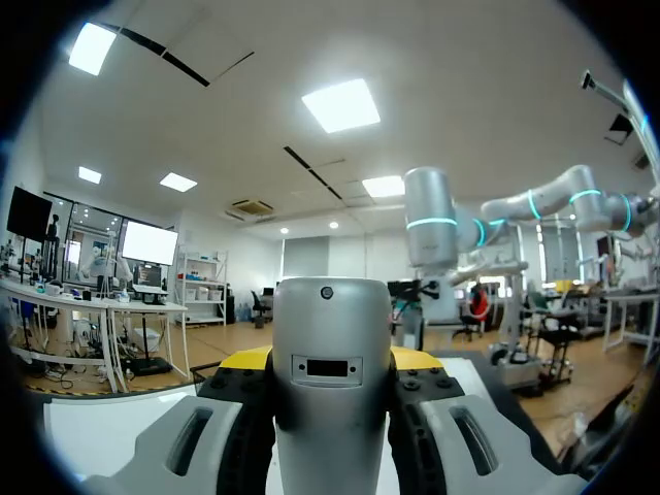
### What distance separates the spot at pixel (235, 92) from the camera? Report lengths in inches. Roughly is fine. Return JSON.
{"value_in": 57}

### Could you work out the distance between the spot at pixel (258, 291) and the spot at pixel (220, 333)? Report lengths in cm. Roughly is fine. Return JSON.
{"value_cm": 238}

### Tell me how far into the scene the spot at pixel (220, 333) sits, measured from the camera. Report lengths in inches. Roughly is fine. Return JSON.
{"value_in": 142}

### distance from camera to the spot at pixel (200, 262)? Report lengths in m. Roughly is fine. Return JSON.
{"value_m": 4.48}

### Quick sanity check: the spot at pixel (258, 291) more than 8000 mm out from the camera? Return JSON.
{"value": false}

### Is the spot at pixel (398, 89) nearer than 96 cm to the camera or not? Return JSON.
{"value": false}

